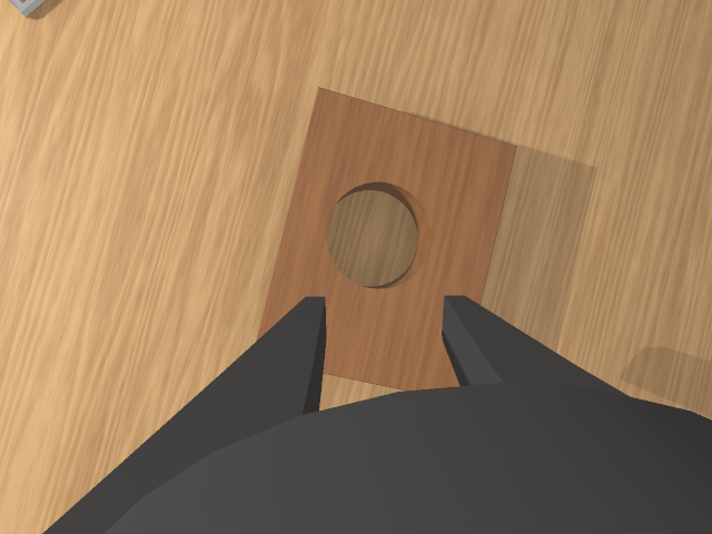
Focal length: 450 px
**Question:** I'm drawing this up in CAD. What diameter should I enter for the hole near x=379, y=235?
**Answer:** Around 44 mm

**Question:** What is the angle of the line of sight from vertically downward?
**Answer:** Around 8°

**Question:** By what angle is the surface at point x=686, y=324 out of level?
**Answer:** Around 0°

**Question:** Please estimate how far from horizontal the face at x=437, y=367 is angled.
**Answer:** Around 0°

